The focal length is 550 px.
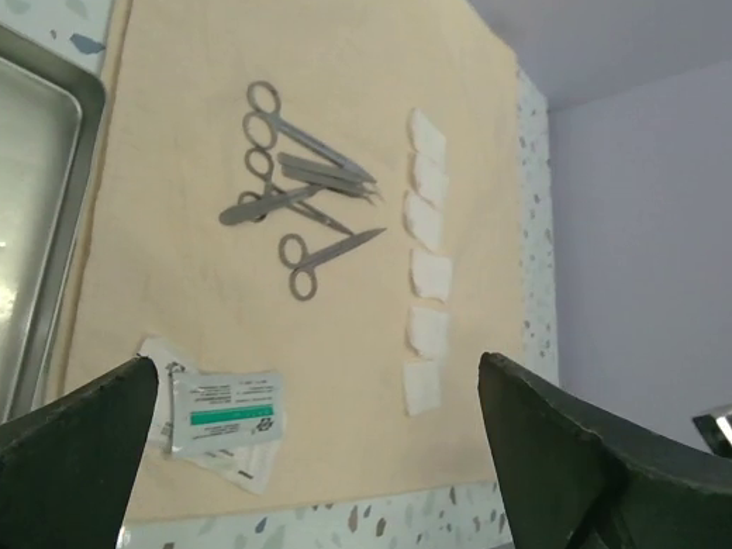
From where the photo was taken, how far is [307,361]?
42.2 cm

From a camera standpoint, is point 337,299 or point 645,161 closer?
point 337,299

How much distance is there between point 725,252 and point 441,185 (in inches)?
18.67

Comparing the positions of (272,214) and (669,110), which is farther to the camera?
(669,110)

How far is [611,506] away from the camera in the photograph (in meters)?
0.08

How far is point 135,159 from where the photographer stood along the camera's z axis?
0.32 meters

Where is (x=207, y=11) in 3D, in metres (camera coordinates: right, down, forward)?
(-0.112, -0.185, 0.380)

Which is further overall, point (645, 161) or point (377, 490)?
point (645, 161)

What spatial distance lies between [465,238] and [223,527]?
0.43 meters

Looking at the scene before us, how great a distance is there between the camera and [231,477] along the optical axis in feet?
1.15

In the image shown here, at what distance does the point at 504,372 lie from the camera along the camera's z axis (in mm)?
128

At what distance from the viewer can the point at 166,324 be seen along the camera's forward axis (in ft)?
1.07

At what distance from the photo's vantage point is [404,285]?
54.1 cm

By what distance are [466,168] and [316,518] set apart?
1.463 ft

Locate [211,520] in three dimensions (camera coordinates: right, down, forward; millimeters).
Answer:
(-97, 154, 341)

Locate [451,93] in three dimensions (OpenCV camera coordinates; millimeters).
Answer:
(104, -222, 672)

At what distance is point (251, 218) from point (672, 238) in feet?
2.35

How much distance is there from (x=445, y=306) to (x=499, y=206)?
0.708 ft

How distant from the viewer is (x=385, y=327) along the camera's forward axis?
0.51 metres

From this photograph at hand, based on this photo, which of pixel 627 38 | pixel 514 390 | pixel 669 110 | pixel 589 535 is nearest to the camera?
pixel 589 535

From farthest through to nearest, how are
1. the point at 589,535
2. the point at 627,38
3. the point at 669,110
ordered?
the point at 669,110 > the point at 627,38 > the point at 589,535

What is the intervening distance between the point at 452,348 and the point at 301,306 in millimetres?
235

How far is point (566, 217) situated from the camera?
949 millimetres
